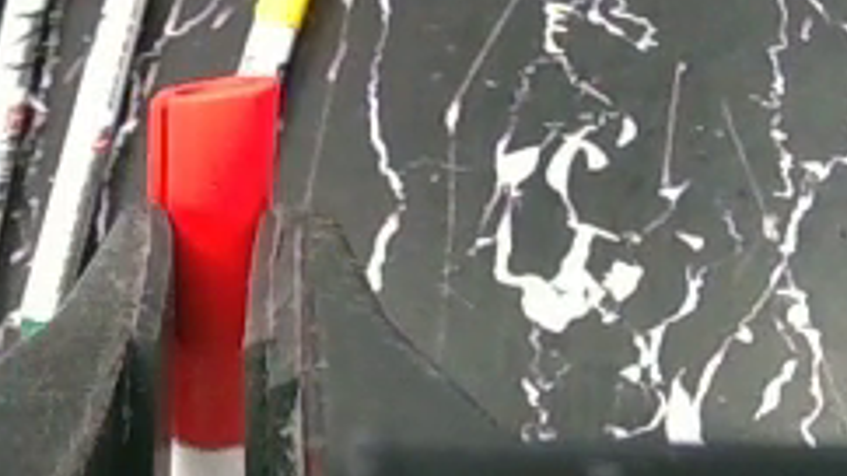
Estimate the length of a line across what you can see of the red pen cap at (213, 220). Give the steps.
True span ≈ 4.0 cm
Edge pixels: (213, 82), (213, 446)
Apparent span = 446 - 82 = 364 px
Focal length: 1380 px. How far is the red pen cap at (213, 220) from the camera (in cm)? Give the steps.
Depth = focal length × true span / apparent span = 1380 × 4.0 / 364 = 15.2 cm
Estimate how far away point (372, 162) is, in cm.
30.8
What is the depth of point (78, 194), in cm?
33.6
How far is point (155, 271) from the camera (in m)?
0.120
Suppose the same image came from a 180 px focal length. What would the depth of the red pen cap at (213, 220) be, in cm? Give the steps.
Depth = focal length × true span / apparent span = 180 × 4.0 / 364 = 2.0 cm
